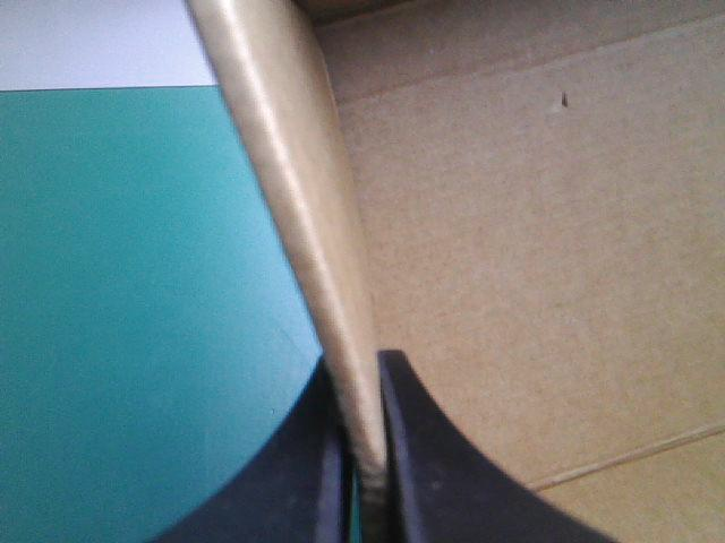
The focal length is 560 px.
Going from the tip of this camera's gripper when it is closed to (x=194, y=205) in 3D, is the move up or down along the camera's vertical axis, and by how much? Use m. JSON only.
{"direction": "up", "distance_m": 0.062}

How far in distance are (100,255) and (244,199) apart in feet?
0.368

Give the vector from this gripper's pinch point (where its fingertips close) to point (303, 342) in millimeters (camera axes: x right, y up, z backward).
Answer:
(-40, -37, -268)

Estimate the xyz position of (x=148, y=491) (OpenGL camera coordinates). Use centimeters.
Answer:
(-12.3, -14.6, -33.2)

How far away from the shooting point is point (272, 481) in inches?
2.83

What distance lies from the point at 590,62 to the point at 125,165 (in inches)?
14.68

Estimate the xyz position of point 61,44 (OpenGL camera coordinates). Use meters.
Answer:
(-0.267, 0.180, -0.510)

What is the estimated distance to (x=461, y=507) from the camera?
0.210 ft

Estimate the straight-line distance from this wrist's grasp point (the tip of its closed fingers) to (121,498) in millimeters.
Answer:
277

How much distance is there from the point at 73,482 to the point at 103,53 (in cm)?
36.5

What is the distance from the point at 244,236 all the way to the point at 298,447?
0.359m

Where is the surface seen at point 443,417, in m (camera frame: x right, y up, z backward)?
(0.013, -0.027, -0.087)

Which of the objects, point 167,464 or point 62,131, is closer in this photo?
point 167,464

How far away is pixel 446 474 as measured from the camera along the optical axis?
2.83 inches

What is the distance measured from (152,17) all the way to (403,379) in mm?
542

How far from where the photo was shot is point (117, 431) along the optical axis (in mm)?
349

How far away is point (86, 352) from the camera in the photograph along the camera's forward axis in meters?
0.373

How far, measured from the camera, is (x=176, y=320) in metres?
0.389

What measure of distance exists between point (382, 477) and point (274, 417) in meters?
0.291

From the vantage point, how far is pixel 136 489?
332mm

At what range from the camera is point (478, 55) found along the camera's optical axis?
0.194 meters

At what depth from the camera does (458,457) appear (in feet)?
0.250

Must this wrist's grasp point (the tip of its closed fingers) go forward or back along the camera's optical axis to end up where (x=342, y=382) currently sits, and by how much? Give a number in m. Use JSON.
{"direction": "back", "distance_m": 0.041}

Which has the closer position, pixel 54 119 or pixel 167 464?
pixel 167 464
